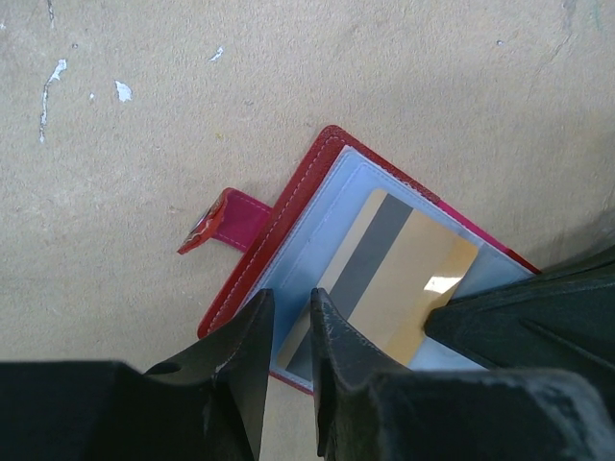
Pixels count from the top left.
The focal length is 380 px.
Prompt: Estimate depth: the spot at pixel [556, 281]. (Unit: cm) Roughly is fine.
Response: About 14 cm from the camera.

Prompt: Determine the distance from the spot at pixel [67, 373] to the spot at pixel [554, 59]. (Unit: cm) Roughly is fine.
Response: Best guess: 20 cm.

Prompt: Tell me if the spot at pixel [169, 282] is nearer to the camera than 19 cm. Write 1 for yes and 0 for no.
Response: 1

